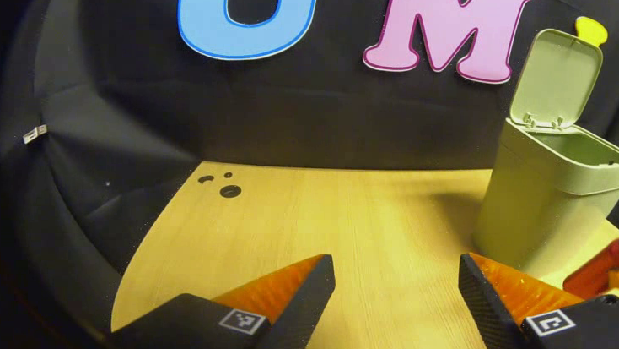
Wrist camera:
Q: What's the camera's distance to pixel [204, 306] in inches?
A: 3.6 inches
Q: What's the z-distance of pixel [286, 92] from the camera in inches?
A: 21.3 inches
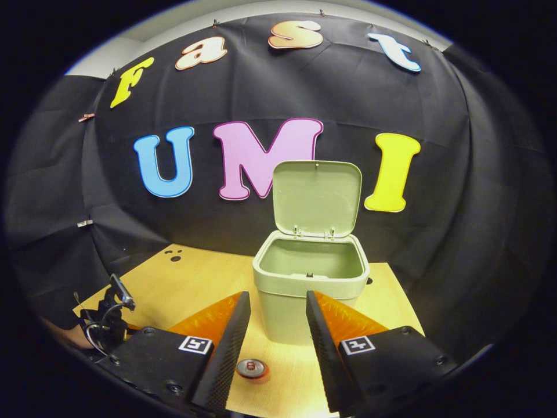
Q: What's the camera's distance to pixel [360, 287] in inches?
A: 9.8 inches
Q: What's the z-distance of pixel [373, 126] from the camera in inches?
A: 18.3 inches
